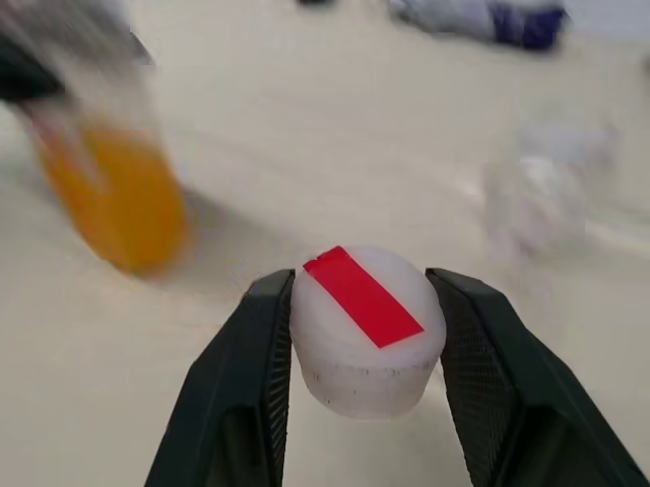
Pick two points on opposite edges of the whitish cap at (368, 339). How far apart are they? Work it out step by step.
True span ≈ 3.7 cm
Edges: (368, 247), (368, 417)
Span in the image = 417 − 247 = 170 px
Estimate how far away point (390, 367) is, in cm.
7.4
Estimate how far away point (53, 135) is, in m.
0.179
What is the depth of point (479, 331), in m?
0.069
